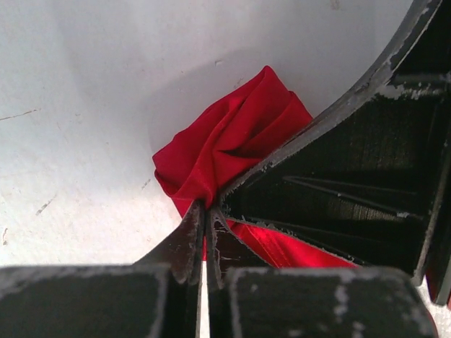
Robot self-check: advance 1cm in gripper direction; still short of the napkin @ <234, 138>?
yes
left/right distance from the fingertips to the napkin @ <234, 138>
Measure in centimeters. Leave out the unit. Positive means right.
1.3
